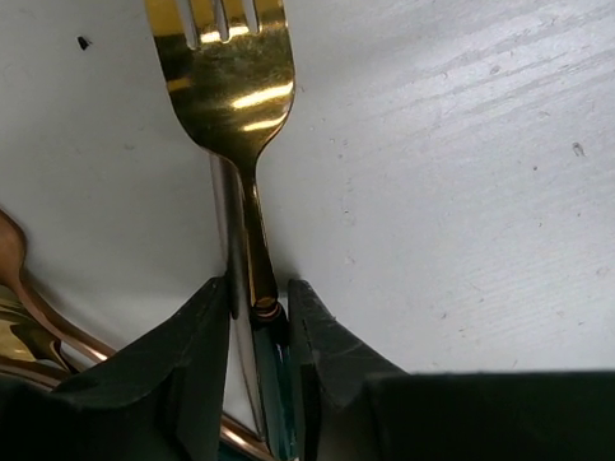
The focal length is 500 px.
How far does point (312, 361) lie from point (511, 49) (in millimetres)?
80

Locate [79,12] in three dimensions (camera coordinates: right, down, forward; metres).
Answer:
(-0.046, -0.044, 0.098)

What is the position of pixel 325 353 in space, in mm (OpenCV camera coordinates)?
(3, 22, 88)

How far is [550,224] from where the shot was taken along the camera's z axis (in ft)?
0.467

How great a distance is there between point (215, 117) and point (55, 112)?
4.0cm

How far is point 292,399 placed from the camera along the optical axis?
0.151 m

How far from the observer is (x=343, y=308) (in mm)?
157

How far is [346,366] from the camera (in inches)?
3.22

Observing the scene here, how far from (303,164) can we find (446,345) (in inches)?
3.43

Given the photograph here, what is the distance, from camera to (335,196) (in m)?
0.131

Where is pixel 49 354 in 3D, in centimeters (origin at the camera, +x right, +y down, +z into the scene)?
(-7.9, 3.8, 14.7)

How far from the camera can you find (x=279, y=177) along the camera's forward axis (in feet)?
0.413

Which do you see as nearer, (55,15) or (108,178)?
(55,15)

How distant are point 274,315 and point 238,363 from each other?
3.9 cm

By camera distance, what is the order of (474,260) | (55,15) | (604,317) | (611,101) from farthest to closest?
(604,317) > (474,260) > (611,101) > (55,15)

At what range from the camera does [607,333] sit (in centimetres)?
17.4

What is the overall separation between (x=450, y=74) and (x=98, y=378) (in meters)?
0.095

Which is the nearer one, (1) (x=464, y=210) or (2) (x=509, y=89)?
(2) (x=509, y=89)

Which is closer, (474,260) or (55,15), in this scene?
(55,15)

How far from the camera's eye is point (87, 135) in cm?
11.4

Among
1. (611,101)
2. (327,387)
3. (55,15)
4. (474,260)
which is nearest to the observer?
(327,387)

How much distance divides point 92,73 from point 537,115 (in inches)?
4.06

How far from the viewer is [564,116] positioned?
4.82 inches
